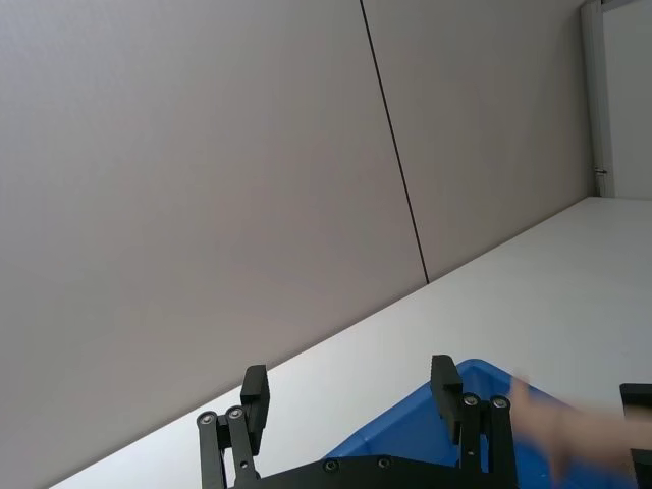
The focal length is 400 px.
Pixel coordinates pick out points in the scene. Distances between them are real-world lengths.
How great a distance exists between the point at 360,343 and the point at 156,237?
0.289m

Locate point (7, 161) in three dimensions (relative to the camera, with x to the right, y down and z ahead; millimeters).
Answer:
(-309, -74, 383)

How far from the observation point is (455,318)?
1.762 ft

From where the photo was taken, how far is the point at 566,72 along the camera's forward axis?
0.730 meters

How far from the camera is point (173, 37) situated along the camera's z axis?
0.437 metres

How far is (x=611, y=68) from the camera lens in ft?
2.288

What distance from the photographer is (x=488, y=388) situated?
335 mm

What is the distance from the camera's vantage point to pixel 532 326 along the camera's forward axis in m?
0.477

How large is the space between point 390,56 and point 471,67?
153mm

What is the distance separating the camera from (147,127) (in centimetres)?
43.6

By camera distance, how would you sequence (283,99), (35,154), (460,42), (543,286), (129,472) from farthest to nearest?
(460,42), (543,286), (283,99), (129,472), (35,154)

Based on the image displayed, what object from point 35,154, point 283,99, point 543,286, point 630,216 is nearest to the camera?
point 35,154

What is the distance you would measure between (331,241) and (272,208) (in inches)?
3.89

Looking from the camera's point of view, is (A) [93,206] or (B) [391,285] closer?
(A) [93,206]

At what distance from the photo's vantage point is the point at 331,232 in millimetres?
558

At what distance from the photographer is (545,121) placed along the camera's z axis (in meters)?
0.723

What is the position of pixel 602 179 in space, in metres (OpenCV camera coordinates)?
(0.541, -0.115, 0.783)

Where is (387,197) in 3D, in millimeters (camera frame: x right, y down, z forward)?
(88, -61, 593)

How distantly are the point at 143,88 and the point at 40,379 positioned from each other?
32.6 cm

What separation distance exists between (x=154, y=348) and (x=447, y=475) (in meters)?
0.425

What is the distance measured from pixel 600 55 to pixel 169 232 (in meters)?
0.777

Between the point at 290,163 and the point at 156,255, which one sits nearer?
the point at 156,255

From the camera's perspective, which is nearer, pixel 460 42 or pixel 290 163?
pixel 290 163
